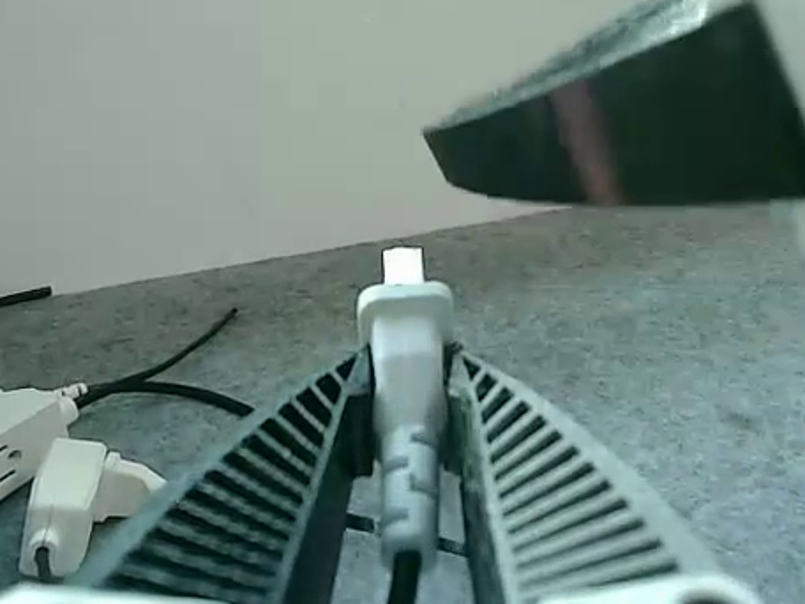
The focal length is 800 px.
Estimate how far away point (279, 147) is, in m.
0.505
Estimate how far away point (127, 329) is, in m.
0.446
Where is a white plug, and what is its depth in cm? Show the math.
Pixel: (87, 486)
Edges: (20, 557), (116, 454)
Size in the image = sqrt((116 - 20)**2 + (557 - 454)**2) = 141 px
Actual size ~ 5.1 cm
Depth = focal length * actual size / size in the image = 800 * 5.1 / 141 = 28.9 cm
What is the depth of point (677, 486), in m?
0.351
